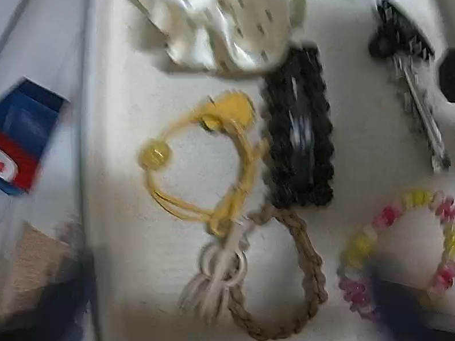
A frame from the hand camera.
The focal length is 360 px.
Q: Suppose the image is mirrored across its horizontal midline. Is the black barrette then right or left of centre?
A: right
Q: If the hand sits mid-frame, which side of it, left or right, has more room to spare because of the black barrette?
A: left
